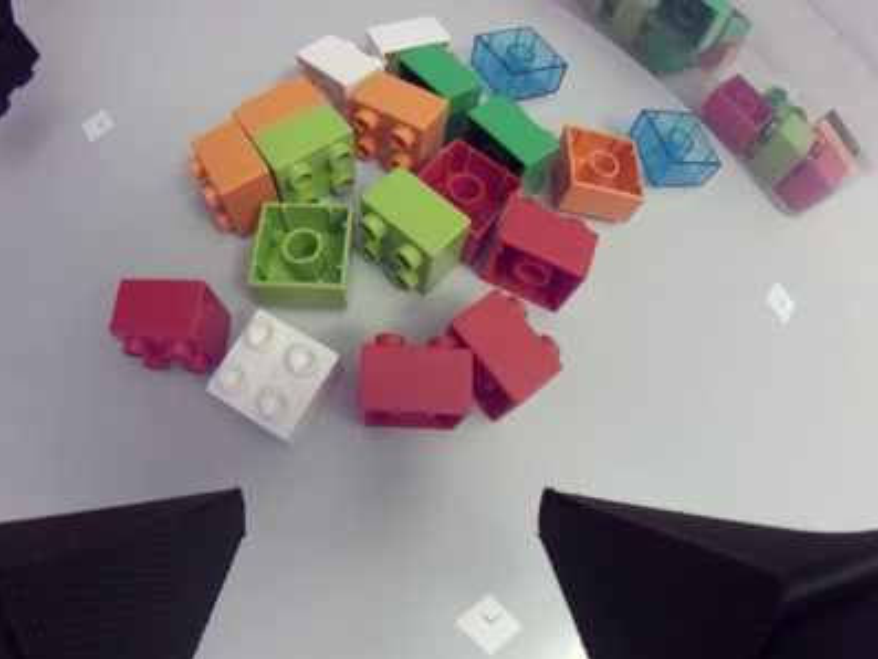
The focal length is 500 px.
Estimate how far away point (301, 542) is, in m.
0.158
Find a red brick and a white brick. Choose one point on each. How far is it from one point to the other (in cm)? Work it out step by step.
Red brick: at (171, 321), depth ≈ 14.2 cm
White brick: at (273, 370), depth ≈ 15.3 cm
Difference in the image plane ≈ 3.4 cm
Depth difference = 15.3 − 14.2 = 1.1 cm
Straight-line distance = √(difference in the image plane² + depth difference²) = √(3.4² + 1.1²) = 3.6 cm
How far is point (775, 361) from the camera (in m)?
0.180
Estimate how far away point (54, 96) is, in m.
0.207
